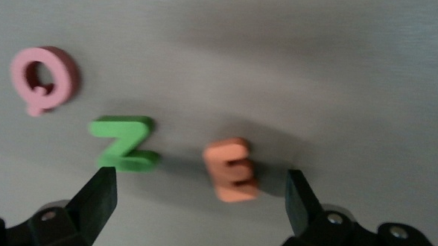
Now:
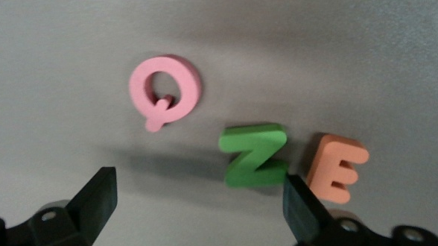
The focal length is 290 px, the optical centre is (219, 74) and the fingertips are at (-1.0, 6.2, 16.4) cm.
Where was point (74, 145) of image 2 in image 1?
out of view
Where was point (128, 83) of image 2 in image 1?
[8, 69]
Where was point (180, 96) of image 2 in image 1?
[56, 85]
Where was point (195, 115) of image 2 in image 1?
[74, 103]
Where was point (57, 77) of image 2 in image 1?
out of view
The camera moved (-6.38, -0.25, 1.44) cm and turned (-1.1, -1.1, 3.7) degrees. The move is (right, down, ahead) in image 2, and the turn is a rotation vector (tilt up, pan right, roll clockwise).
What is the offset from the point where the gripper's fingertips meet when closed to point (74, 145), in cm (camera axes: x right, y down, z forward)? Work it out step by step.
Match in image 1: out of view, so can't triangulate
Depth: about 16.0 cm
Right of the camera = (x - centre x) * depth / focal length = (74 - 219) * 16.0 / 290 = -8.0 cm
Down from the camera = (y - centre y) * depth / focal length = (145 - 74) * 16.0 / 290 = 3.9 cm
Offset = (right, down, depth) - fingertips = (-8.0, 3.9, 16.0) - (-1.0, 6.2, 16.4) = (-7.0, -2.3, -0.4) cm
Would closing now pinch that exact spot? no
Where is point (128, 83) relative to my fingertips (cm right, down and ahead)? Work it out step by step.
Match in image 1: (8, 69)
Lens distortion: small
Without the rotation = (8, 69) rotated by (1.1, 1.1, -3.7) degrees = (16, 77)
Shift in x = 16 - 128 = -112 px
Pixels from centre = 16 - 219 = -203 px
Depth = (focal length * move right - pixels from centre * move ahead) / shift = (290 * (-6.38) - (-203) * 1.44) / (-112) = (-1850.2 - (-292.32)) / (-112) = -1557.88 / (-112) = 13.9 cm
Right of the camera = (x - centre x) * depth / focal length = (128 - 219) * 13.9 / 290 = -4.4 cm
Down from the camera = (y - centre y) * depth / focal length = (83 - 74) * 13.9 / 290 = 0.4 cm
Offset = (right, down, depth) - fingertips = (-4.4, 0.4, 13.9) - (-1.0, 6.2, 16.4) = (-3.4, -5.8, -2.5) cm
Would closing now pinch that exact spot? no
